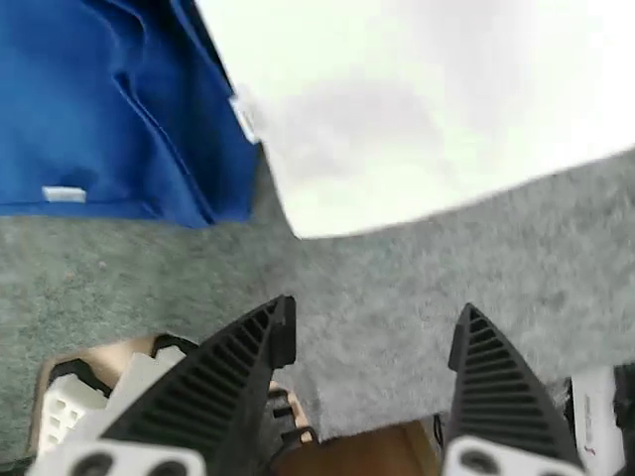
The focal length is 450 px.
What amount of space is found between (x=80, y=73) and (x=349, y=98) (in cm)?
12.2

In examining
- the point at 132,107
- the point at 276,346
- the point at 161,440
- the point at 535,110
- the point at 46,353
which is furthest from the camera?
the point at 46,353

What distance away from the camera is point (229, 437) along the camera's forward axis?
0.083m

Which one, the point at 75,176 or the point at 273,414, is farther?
the point at 273,414

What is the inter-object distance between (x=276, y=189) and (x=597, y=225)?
174 mm

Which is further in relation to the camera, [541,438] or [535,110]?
[535,110]

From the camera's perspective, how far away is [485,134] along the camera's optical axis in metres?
0.154

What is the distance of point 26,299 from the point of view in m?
0.224

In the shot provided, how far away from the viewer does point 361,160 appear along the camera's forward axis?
0.161 meters

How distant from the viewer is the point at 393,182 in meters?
0.163

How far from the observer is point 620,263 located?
9.87 inches

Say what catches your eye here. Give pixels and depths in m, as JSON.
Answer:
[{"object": "blue shirt", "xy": [108, 109], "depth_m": 0.197}]

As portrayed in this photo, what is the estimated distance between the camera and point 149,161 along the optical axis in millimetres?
208

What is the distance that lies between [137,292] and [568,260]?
0.753 feet

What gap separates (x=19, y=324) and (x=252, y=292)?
11.9 cm

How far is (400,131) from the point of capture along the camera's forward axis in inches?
6.13

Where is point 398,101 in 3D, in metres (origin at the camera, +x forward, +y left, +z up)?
(0.153, -0.025, 0.047)

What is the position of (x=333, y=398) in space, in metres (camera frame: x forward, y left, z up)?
(0.252, -0.004, -0.090)
